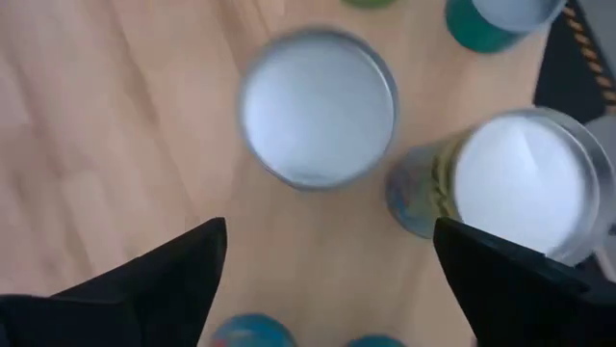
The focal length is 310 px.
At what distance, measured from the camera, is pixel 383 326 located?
0.219 meters

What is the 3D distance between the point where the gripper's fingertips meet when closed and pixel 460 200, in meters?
0.059

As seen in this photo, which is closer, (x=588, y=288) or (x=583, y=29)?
(x=588, y=288)

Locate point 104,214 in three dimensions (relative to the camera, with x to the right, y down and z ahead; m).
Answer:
(-0.239, 0.045, 0.368)

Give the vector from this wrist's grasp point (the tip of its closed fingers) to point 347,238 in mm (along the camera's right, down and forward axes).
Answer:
(19, 26, 114)

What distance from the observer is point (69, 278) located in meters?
0.362

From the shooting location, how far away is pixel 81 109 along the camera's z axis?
376 millimetres

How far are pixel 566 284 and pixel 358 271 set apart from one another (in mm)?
167

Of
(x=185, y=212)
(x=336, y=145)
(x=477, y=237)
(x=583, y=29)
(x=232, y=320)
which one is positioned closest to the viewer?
(x=477, y=237)

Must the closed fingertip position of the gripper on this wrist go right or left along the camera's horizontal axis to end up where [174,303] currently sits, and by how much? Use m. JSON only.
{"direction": "left", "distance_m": 0.041}

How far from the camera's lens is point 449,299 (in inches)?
8.69

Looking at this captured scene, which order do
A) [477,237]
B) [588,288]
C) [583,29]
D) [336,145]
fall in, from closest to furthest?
1. [588,288]
2. [477,237]
3. [336,145]
4. [583,29]

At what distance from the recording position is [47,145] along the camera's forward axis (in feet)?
1.223

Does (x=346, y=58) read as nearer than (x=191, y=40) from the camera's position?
Yes

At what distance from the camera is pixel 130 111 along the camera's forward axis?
1.236ft

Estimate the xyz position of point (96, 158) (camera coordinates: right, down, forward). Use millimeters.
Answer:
(-251, -21, 372)

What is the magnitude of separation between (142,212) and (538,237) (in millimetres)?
376

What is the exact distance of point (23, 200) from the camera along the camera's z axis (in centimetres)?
36.8

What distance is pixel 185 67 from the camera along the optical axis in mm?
382

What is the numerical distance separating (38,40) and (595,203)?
0.545 metres

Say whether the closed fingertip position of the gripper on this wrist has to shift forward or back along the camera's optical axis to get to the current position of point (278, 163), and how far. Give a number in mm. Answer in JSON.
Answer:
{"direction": "forward", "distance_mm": 22}

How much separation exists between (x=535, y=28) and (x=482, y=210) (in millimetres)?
151

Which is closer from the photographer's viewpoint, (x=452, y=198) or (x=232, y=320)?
(x=452, y=198)

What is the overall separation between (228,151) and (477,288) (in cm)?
32.7

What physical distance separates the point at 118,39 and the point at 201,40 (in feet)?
0.335

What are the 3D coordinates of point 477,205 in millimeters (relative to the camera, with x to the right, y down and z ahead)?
(72, 12, 131)

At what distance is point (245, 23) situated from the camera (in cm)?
38.7
